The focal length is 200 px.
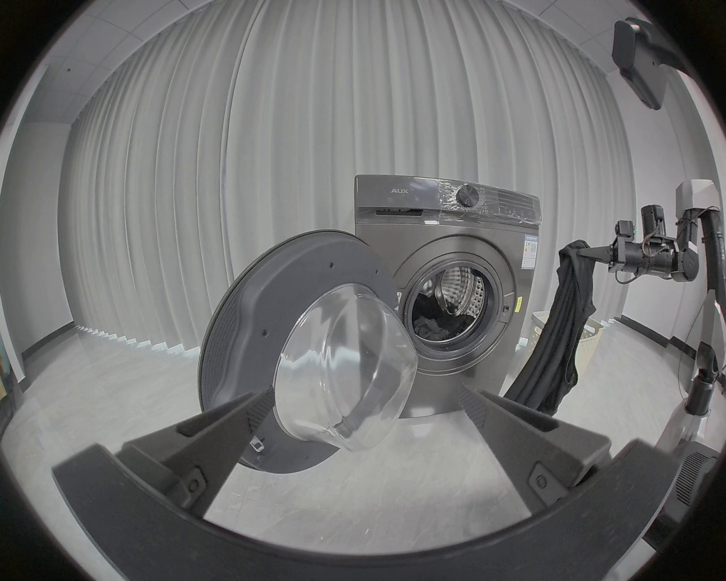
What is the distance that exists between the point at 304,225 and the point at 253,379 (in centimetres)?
79.1

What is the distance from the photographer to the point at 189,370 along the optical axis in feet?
2.899

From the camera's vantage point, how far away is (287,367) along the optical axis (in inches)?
9.13

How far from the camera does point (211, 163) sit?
0.737 metres

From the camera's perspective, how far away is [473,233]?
1.633 ft

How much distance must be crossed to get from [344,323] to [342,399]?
4.31 inches

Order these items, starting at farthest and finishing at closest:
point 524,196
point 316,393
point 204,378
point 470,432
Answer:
point 470,432 > point 524,196 > point 316,393 > point 204,378

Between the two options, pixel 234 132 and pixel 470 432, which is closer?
pixel 470 432

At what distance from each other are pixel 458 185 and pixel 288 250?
1.587ft

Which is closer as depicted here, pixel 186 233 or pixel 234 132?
pixel 234 132

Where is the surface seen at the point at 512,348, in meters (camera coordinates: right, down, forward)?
(0.577, 0.225, 0.619)

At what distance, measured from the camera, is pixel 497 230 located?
1.621ft

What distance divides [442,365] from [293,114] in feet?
4.116

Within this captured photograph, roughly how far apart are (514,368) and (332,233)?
4.060 ft

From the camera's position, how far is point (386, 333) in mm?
357

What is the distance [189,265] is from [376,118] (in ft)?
4.238

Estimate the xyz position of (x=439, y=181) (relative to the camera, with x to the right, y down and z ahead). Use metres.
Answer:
(0.206, -0.290, 0.463)

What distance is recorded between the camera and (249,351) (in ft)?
0.634

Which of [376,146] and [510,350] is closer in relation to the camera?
[510,350]

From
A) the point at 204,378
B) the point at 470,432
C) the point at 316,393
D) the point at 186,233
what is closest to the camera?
the point at 204,378

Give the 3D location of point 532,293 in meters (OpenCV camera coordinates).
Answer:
(1.088, 0.024, 1.004)

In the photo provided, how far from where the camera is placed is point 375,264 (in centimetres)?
38.4

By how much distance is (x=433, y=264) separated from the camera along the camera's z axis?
20.95 inches
